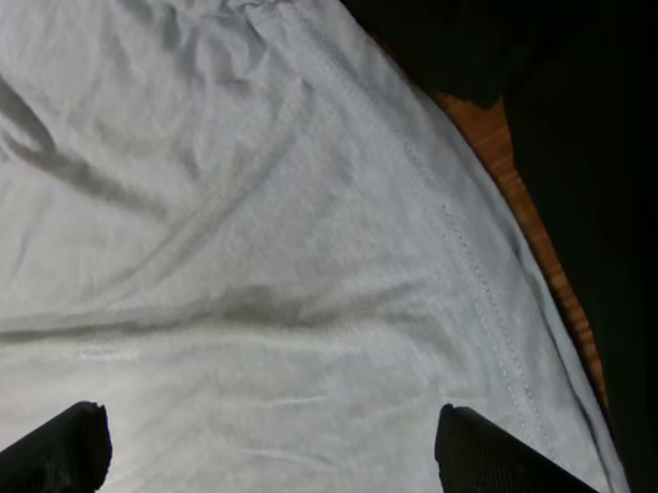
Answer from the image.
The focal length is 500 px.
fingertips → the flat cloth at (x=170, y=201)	172 millimeters
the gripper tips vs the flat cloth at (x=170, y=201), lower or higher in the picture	lower
